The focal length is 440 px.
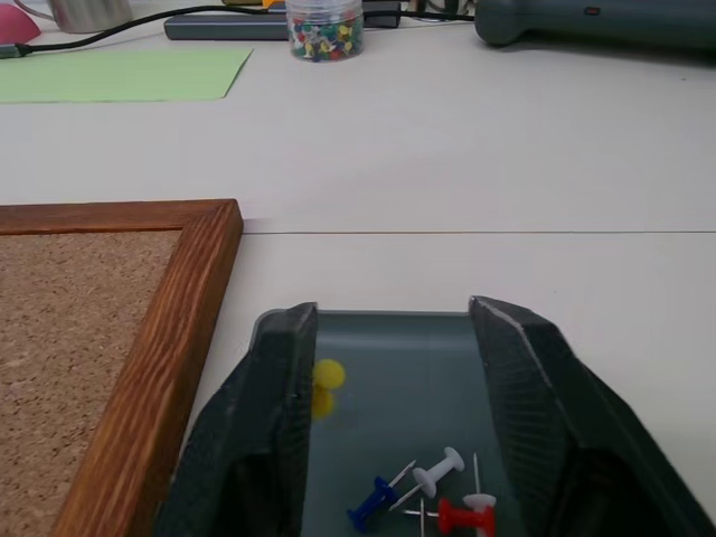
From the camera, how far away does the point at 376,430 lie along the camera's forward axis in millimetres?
131

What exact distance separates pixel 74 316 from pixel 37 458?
50 millimetres

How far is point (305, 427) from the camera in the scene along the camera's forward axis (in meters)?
0.08

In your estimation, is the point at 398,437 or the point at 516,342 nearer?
the point at 516,342

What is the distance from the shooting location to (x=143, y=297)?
0.16 metres

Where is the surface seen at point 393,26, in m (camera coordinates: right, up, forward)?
(0.038, 0.227, 0.408)

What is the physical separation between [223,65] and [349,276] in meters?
0.26

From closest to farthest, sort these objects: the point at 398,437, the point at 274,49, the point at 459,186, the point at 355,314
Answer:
the point at 398,437, the point at 355,314, the point at 459,186, the point at 274,49

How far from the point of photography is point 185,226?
181mm

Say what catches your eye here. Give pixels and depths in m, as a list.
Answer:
- yellow pushpin (326, 386): 0.124 m
- tray (392, 358): 0.147 m

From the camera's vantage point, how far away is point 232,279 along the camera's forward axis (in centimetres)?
18.0

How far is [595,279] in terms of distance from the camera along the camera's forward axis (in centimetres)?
17.8

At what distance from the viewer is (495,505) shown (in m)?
0.11

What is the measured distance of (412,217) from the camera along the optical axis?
0.683ft

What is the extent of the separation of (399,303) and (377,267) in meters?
0.02

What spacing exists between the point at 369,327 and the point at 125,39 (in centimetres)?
40.6

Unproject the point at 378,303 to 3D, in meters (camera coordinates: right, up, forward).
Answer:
(0.010, -0.013, 0.170)

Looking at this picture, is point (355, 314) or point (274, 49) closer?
point (355, 314)
